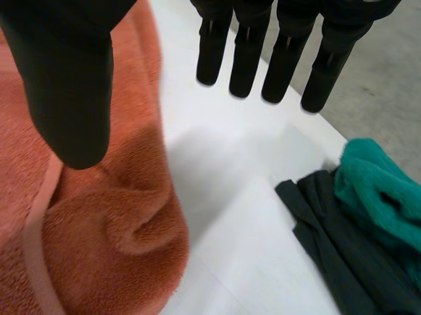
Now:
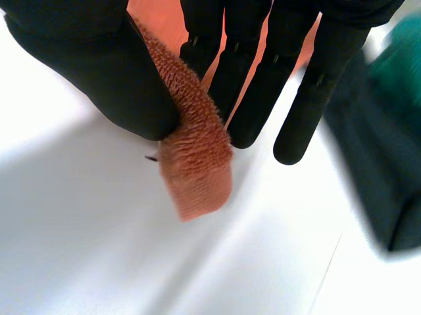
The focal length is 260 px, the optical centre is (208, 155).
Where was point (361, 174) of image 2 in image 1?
[344, 287]
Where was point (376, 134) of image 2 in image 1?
[350, 249]
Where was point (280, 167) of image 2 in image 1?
[272, 290]
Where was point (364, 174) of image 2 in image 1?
[346, 287]
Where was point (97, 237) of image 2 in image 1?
out of view
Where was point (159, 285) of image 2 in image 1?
out of view
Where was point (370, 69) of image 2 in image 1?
[334, 190]
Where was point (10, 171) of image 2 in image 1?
out of view
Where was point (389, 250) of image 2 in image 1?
out of view
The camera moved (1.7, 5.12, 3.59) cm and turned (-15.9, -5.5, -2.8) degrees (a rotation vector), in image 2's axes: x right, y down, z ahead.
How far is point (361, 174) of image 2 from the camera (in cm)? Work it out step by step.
Match in image 1: (344, 287)
Lens distortion: small
Corrected for the turn = (344, 287) rotated by (15.9, 5.5, 2.8) degrees = (357, 217)
Parallax in y = 217 - 174 = 43 px
Pixels from centre = 217 - 155 = 62 px
Depth = (focal length × move down - pixels from centre × move ahead) / parallax = (260 × 5.12 - 62 × 3.59) / 43 = (1331.2 - 222.58) / 43 = 1108.62 / 43 = 25.8 cm
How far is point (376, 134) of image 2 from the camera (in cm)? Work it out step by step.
Match in image 1: (350, 249)
Lens distortion: small
Corrected for the turn = (350, 249) rotated by (15.9, 5.5, 2.8) degrees = (371, 183)
Parallax in y = 183 - 134 = 49 px
Pixels from centre = 183 - 155 = 28 px
Depth = (focal length × move down - pixels from centre × move ahead) / parallax = (260 × 5.12 - 28 × 3.59) / 49 = (1331.2 - 100.52) / 49 = 1230.68 / 49 = 25.1 cm
